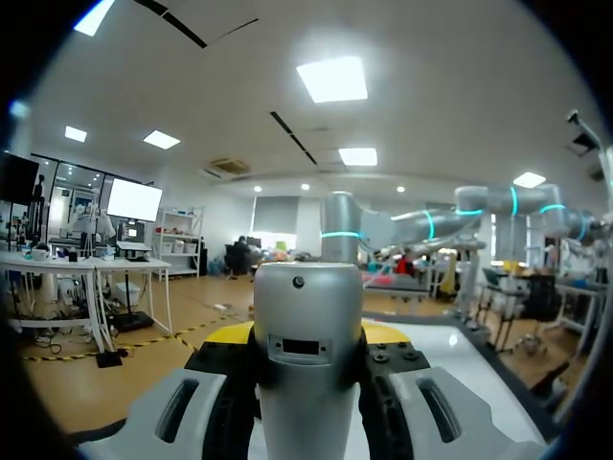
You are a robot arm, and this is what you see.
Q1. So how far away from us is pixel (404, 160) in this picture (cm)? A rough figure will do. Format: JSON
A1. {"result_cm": 312}

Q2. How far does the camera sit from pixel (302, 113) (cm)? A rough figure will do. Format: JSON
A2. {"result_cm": 222}

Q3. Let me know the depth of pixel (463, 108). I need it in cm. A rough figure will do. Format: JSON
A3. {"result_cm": 146}

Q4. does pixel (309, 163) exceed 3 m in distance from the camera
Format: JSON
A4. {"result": true}

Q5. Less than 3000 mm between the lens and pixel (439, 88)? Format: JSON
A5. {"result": true}

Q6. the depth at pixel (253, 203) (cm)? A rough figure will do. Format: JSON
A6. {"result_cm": 590}

